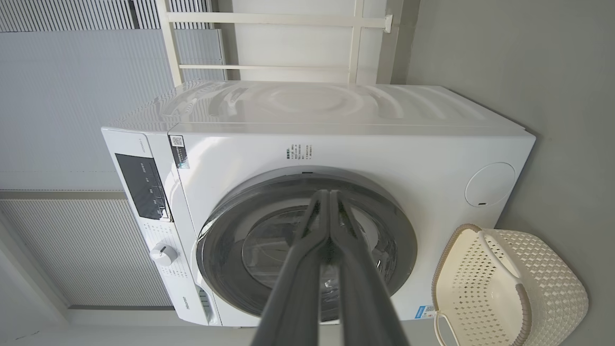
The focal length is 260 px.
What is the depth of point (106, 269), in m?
1.331
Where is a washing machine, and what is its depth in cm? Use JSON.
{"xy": [228, 149], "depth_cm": 43.5}
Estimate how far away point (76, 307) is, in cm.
145.2
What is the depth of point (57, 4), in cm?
89.0
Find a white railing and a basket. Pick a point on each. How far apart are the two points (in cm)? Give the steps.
White railing: at (355, 21), depth ≈ 102.1 cm
Basket: at (504, 291), depth ≈ 56.2 cm
Offset in the image plane ≈ 87.8 cm
Depth offset = 102.1 - 56.2 = 45.9 cm
Straight-line distance = sqrt(offset in the image plane^2 + depth offset^2) = sqrt(87.8^2 + 45.9^2) = 99.1 cm
